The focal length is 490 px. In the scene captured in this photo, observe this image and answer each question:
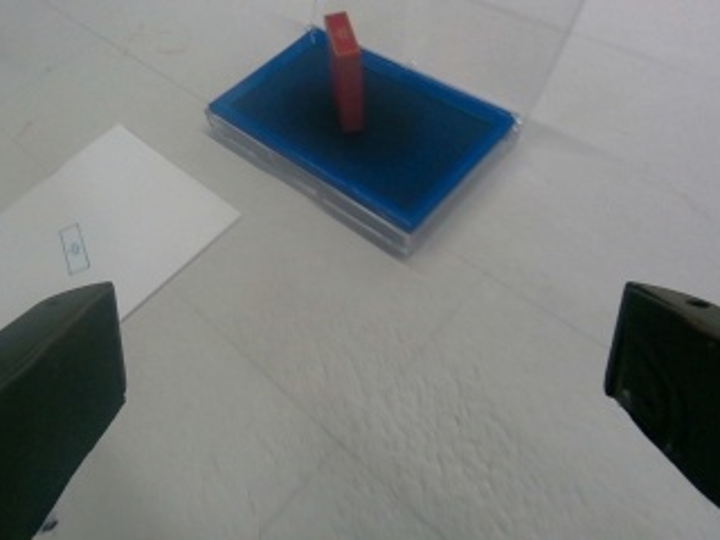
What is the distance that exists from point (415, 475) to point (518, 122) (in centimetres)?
16.3

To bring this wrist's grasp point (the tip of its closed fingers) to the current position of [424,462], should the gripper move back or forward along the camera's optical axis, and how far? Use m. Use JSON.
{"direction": "forward", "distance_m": 0.057}

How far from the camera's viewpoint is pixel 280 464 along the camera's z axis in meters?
0.171

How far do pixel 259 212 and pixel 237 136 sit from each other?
4.9cm

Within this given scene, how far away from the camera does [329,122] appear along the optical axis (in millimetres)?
240

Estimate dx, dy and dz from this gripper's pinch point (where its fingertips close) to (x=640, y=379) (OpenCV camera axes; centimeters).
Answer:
(4.7, 1.2, -2.8)

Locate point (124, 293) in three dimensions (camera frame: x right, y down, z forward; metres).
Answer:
(-0.106, 0.011, 0.211)

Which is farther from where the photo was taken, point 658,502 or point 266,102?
point 266,102

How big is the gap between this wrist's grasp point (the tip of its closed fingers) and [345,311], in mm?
90

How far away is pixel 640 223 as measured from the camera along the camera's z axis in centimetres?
22.0

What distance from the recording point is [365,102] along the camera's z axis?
24.8 cm

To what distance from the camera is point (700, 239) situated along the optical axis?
21.4 centimetres

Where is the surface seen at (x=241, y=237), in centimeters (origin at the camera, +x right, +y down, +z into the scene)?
(-5.5, -1.5, 22.5)

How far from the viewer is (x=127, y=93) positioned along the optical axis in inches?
11.33

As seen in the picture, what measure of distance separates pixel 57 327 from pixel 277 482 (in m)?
0.120

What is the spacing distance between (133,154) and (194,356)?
0.428 ft

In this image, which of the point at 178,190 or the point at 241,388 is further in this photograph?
the point at 178,190

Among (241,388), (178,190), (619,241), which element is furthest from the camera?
(178,190)

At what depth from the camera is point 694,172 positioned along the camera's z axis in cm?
23.4

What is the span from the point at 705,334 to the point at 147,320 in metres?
0.192

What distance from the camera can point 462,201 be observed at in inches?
9.05

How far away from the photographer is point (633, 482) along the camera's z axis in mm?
166

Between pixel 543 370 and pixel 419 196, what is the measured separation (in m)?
0.085

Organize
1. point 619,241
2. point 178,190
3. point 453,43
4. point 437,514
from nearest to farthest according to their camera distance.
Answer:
point 437,514 → point 619,241 → point 178,190 → point 453,43

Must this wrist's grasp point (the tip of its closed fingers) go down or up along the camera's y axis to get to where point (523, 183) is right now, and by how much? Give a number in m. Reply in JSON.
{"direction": "up", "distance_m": 0.047}

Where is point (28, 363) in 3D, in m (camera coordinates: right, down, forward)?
(-0.043, 0.012, 0.060)

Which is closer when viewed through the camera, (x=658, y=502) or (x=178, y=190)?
(x=658, y=502)
